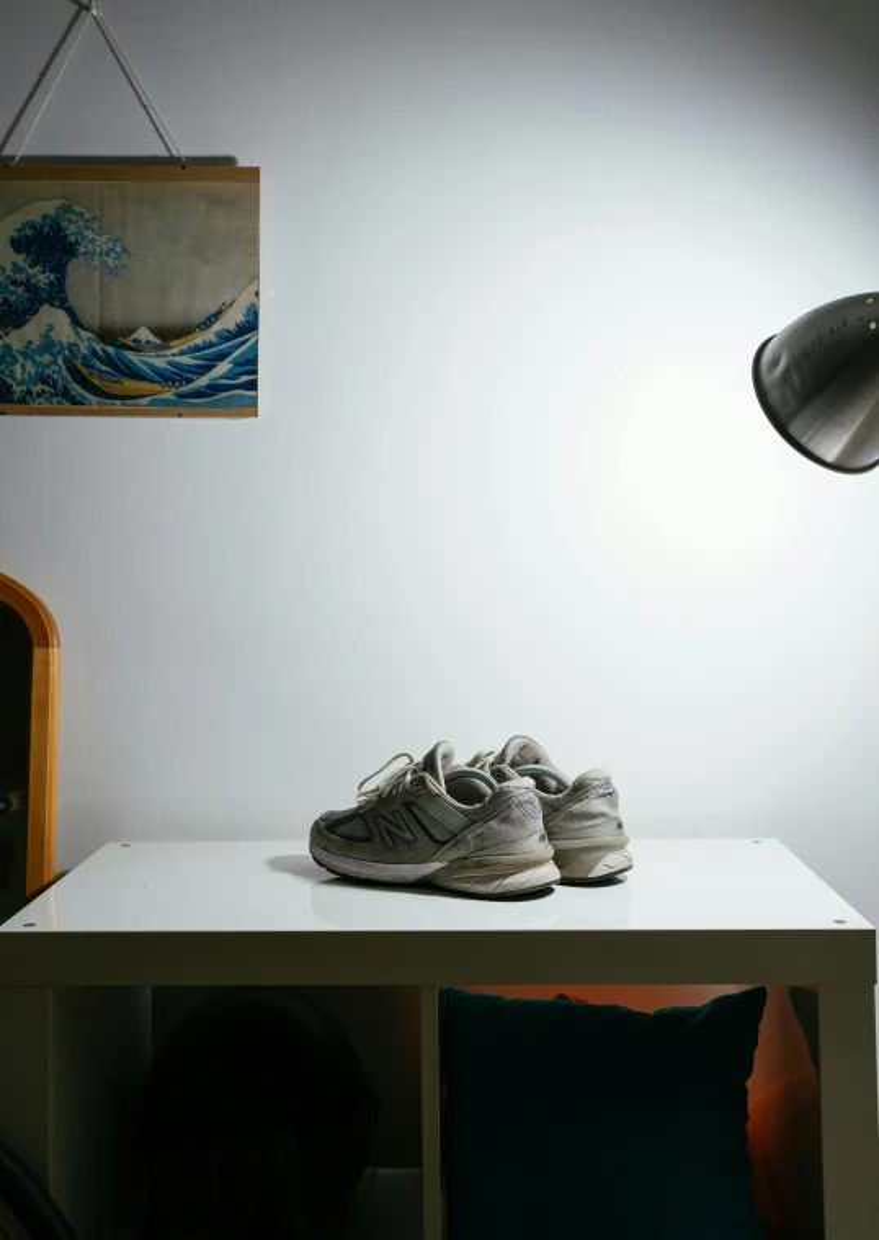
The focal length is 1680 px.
(1) Let me know the depth of the mesh shoe upper at (430, 814). Give it in metres.
Solution: 1.72 meters
(2) Is the hanging cord at (54, 87) less than 0.9 meters from the camera? True or false?
Solution: False
(3) How far from the heel counter of sneaker at (587, 807) is the hanging cord at (54, 87)? Give it in metres.
Solution: 1.12 meters
(4) Could you estimate how far the heel counter of sneaker at (587, 807) is from the camera? Give it in metres.
Solution: 1.76 meters
(5) Distance from the shoe sole at (451, 871) to the pair of white sneakers at (477, 825)? Give it in metres.
Solution: 0.06 meters
